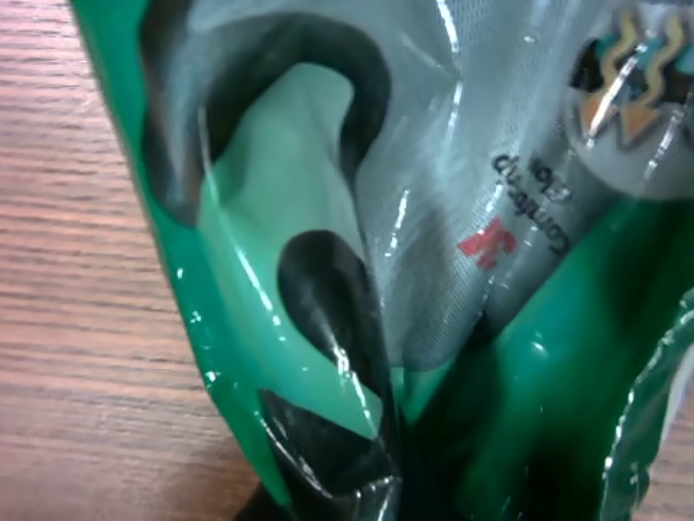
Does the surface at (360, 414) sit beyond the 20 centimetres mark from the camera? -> no
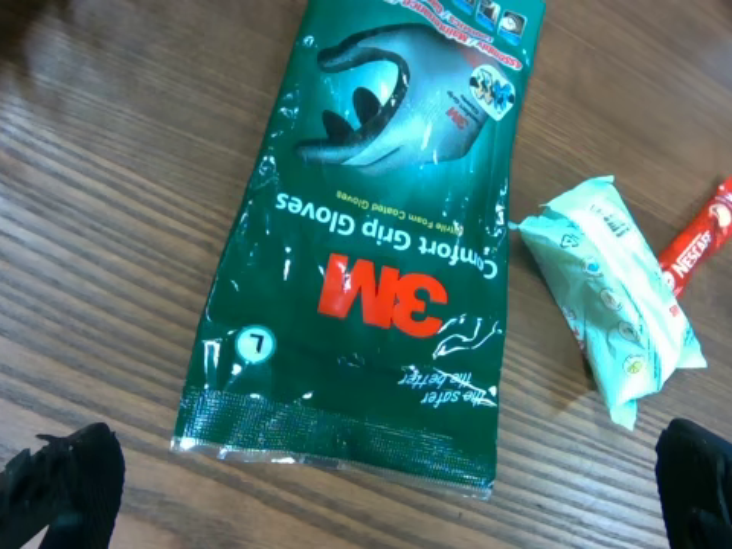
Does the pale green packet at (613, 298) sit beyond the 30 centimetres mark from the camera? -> no
